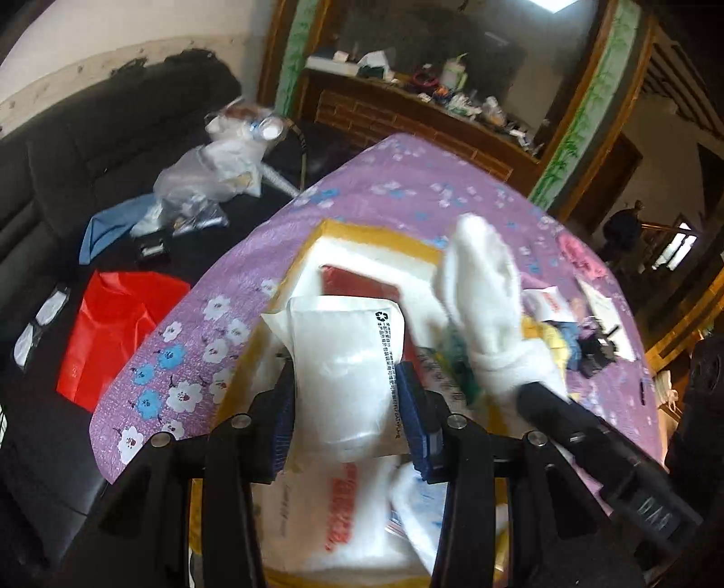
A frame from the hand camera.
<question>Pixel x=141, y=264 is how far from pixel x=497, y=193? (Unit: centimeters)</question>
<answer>around 89.2 centimeters</answer>
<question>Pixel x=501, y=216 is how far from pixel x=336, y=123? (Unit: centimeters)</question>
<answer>around 98.8 centimeters</answer>
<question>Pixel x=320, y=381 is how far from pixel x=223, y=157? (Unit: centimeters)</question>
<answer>around 89.0 centimeters</answer>
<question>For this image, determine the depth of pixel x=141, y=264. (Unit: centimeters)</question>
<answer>around 54.9 centimeters</answer>
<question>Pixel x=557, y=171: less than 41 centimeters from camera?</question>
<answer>nope</answer>
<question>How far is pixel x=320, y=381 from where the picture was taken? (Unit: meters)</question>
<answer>around 0.111 meters</answer>
